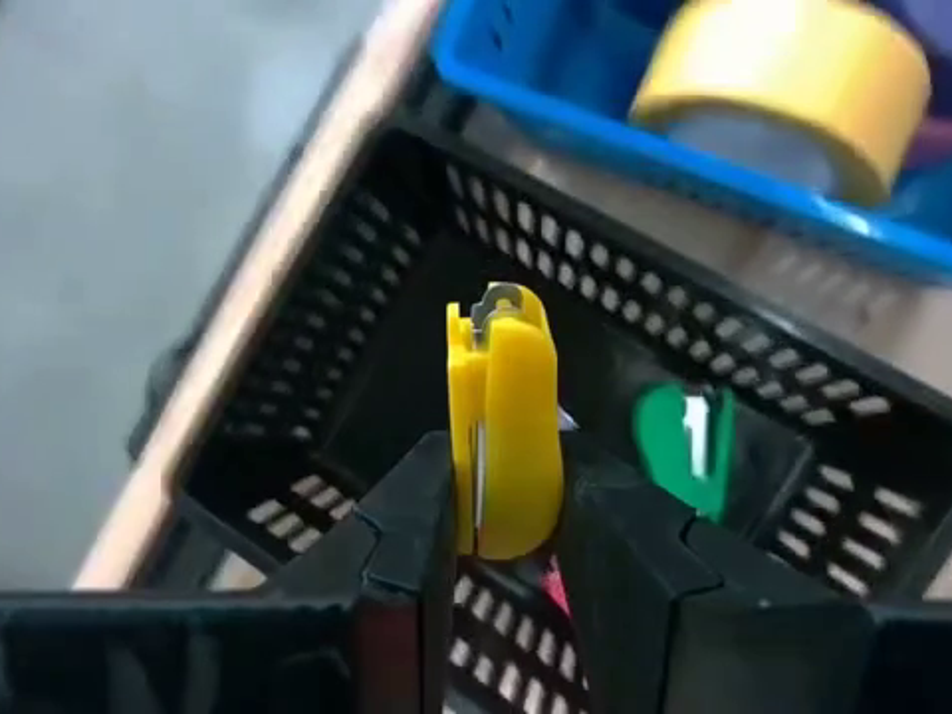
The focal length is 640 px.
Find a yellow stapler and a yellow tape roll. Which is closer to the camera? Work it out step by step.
Yellow stapler: at (500, 350), depth ≈ 8.3 cm
Yellow tape roll: at (810, 66), depth ≈ 12.5 cm
Compare the depths: 8.3 < 12.5
Answer: yellow stapler
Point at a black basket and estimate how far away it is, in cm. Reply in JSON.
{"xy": [871, 459], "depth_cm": 15.2}
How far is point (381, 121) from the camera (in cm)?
15.0
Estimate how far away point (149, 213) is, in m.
0.876
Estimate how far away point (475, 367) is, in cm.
8.6
